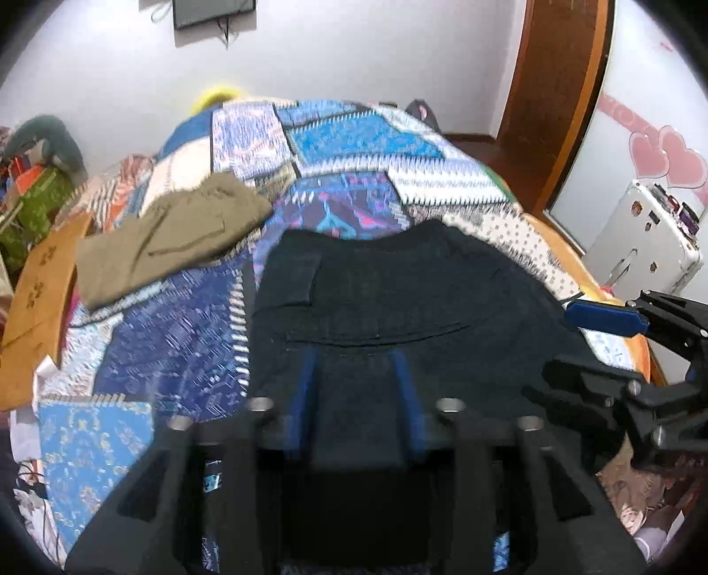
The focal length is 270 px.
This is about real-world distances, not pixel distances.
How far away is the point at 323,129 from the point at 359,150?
186 mm

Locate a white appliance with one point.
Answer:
(642, 239)

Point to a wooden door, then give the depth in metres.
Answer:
(553,102), 1.181 metres

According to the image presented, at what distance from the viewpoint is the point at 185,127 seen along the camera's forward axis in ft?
1.813

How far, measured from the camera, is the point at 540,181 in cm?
158.6

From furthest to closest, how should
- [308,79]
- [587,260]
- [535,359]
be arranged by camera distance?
[308,79]
[587,260]
[535,359]

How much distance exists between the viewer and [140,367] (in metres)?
0.195

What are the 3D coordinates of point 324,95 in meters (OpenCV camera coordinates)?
(-0.183, -1.124, 1.307)

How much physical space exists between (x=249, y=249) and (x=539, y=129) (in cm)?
216.8

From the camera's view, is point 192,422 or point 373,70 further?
point 373,70

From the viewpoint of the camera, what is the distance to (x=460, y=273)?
185 millimetres

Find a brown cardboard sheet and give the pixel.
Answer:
(40, 283)

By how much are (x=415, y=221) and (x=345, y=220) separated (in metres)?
0.094

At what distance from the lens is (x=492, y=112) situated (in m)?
1.787

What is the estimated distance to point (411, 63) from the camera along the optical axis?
128.1 cm

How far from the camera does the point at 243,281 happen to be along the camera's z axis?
0.248 metres

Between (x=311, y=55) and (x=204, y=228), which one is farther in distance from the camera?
(x=311, y=55)

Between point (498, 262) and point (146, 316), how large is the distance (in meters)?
0.368

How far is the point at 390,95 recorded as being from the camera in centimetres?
145.2

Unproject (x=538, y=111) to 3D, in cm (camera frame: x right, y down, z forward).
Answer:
(135.4, -129.1, 135.0)

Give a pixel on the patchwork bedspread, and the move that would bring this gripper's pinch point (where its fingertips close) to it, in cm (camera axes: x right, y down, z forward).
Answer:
[354, 146], offset (-0.1, -27.7, 29.8)
